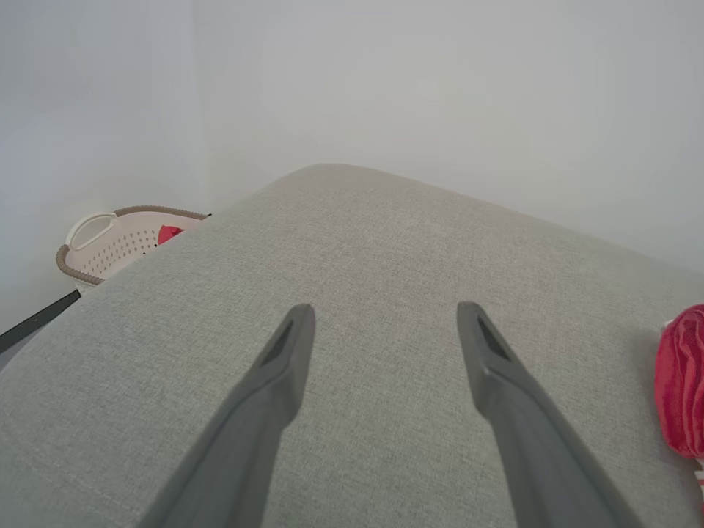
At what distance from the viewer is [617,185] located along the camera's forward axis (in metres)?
0.596

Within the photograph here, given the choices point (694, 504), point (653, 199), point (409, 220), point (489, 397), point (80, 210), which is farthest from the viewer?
point (80, 210)

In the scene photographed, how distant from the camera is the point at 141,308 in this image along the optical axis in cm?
29.1

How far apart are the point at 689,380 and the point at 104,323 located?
0.420 m

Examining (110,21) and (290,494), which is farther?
(110,21)

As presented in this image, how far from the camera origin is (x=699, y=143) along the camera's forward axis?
516 mm

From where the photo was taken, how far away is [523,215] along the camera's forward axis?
0.479 m

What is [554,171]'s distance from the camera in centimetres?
63.0

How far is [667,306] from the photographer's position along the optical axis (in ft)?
1.066

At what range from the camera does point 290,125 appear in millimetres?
810

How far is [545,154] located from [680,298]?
1.217 ft

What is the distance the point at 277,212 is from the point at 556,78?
1.676ft

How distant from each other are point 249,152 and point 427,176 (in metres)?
0.435

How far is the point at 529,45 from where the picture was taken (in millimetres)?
560

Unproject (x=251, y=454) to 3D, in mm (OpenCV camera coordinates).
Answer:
(-18, 35, 65)

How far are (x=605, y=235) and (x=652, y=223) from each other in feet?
0.264

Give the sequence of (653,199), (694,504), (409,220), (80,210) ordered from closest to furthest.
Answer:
1. (694,504)
2. (409,220)
3. (653,199)
4. (80,210)

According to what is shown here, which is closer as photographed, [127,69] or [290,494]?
[290,494]

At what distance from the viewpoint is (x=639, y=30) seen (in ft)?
1.598

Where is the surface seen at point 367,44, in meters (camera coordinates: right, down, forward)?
(0.030, -0.401, 0.665)

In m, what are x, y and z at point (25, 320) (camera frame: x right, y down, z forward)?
(-0.615, 0.108, 0.713)

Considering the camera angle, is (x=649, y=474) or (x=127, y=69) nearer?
(x=649, y=474)

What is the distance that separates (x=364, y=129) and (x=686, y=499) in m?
0.723
